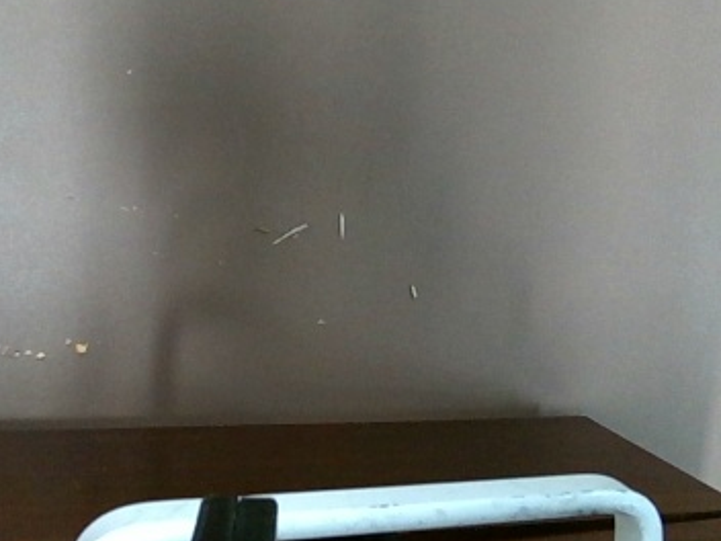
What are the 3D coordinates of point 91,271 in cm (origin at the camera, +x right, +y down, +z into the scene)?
(-11.1, 0.0, 31.8)

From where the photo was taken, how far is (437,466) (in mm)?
315

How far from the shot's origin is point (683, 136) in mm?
406

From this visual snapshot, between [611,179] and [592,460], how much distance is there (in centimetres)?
13.7

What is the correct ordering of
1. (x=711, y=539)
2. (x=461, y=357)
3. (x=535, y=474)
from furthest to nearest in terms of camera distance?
(x=461, y=357) > (x=535, y=474) > (x=711, y=539)

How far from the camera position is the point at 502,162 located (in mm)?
375

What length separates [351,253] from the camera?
0.356 m

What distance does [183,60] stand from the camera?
0.317 m

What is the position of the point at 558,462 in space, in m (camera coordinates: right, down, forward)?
(0.079, 0.077, 0.333)

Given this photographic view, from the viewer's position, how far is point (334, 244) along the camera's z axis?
35.3 cm

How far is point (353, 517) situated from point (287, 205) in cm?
16.9

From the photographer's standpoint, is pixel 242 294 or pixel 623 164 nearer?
pixel 242 294

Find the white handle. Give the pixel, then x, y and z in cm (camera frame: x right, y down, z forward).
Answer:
(384, 519), at (0.5, 6.3, 20.5)

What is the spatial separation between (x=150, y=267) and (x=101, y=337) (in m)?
0.036

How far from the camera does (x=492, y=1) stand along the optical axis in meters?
0.359

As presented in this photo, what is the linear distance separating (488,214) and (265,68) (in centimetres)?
12.4

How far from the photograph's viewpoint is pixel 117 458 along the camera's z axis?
0.295 meters
